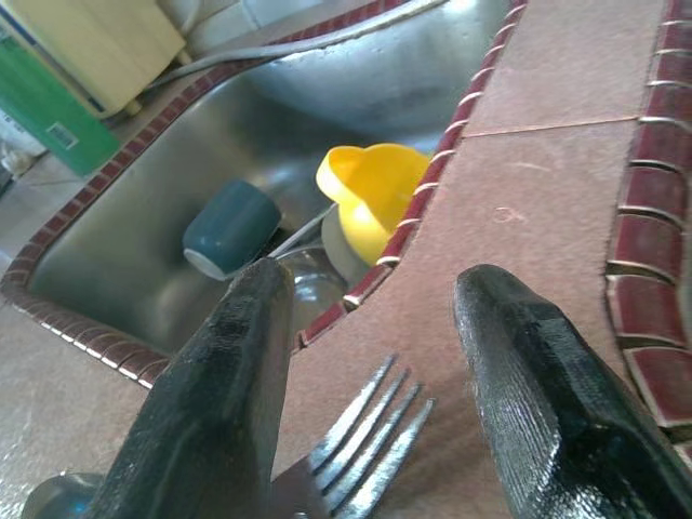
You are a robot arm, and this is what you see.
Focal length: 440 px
What's the dark teal cup near x=239, y=221's width in inches?
about 2.9 inches
I'm curious how long the dark teal cup near x=239, y=221 is. (Unit: inches)
about 4.2 inches
Given the fork near x=340, y=481 and the dark teal cup near x=239, y=221, return the one closer to the camera.
the fork
